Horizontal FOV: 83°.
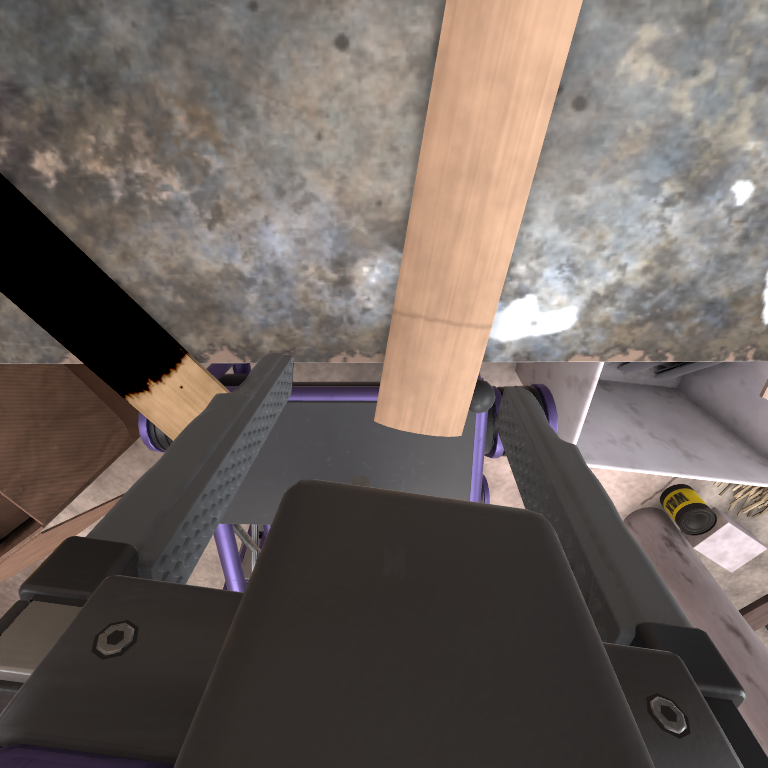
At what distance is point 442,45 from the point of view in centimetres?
18.2

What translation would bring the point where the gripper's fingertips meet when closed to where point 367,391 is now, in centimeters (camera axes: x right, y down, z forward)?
(-2.2, 0.5, 27.2)

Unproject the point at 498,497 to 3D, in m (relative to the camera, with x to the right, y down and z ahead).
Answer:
(0.311, 0.309, 1.178)

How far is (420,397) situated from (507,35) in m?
0.168

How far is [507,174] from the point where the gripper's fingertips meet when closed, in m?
0.115

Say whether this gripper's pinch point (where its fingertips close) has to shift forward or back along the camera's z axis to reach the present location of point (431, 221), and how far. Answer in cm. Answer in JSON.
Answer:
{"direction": "forward", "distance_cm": 4.0}

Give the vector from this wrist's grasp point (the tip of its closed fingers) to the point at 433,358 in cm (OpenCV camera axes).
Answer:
(2.2, -1.6, 6.8)

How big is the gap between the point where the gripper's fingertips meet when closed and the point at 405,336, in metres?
0.072

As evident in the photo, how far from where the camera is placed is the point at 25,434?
0.720 metres

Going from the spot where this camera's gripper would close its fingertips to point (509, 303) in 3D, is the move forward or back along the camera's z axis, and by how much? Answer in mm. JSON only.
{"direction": "forward", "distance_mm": 62}

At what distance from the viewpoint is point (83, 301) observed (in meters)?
0.235

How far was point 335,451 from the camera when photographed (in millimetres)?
466

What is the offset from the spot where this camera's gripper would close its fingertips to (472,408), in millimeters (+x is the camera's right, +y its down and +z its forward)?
(83, 22, 262)

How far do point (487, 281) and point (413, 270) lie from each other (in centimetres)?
3.8

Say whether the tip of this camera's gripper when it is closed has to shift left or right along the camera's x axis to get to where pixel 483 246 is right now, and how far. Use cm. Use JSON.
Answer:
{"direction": "right", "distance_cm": 4.4}

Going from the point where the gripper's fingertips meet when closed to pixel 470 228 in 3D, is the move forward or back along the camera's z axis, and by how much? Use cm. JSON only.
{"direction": "forward", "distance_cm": 3.9}

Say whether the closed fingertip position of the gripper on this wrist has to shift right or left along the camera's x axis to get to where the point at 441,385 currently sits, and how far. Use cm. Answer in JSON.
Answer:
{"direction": "right", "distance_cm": 2.8}

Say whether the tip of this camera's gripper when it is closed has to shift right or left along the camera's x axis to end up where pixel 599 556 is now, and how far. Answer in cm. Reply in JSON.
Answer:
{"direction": "right", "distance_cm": 4.0}

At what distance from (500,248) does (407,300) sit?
5.2cm

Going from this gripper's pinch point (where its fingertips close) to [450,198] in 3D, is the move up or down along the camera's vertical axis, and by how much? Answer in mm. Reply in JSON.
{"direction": "up", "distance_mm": 89}
